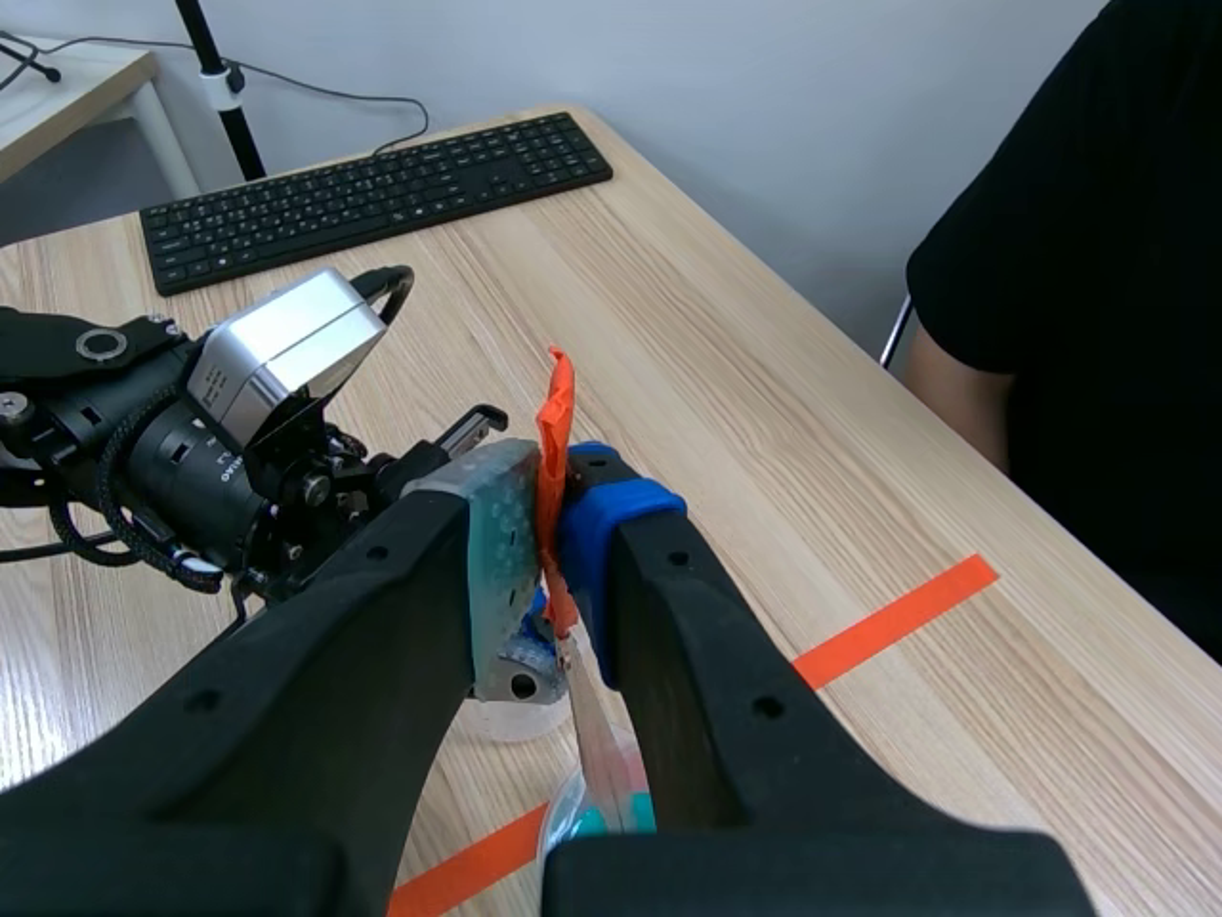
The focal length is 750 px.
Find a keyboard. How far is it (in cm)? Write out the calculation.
Position in the image: (205, 239)
Edge pixels: (147, 254), (592, 143)
Span in pixels = sqrt((592 - 147)^2 + (254 - 143)^2) = 459 px
Physical span ≈ 42.1 cm
Depth = focal length * physical span / span in pixels = 750 * 42.1 / 459 = 68.8 cm
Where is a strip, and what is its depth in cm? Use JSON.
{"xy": [493, 858], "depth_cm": 35.9}
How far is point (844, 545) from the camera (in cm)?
47.5
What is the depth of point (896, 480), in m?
0.509
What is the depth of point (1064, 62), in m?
0.448
